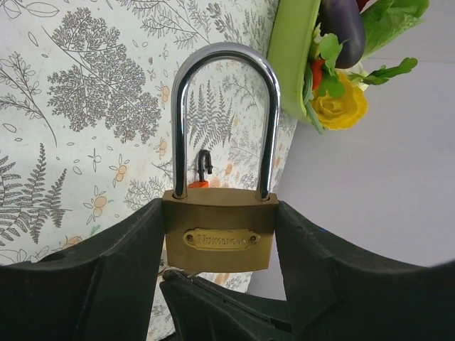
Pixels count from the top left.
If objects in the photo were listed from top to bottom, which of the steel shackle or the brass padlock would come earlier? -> The steel shackle.
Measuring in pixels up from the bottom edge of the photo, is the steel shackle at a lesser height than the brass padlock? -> No.
